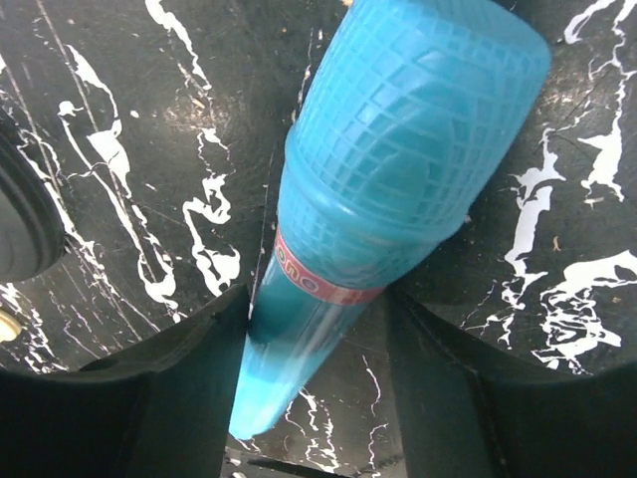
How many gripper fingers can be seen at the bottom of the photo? Two fingers
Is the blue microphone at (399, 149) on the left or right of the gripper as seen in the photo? right
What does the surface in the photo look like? It is a dark, marble-like surface with irregular white veins.
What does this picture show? A blue plastic object that looks like a toy microphone, with a reddish band around it, lies in front of a dark gripper, and part of a round black object shows at the left edge.
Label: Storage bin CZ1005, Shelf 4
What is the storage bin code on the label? The storage bin code is CZ1005.
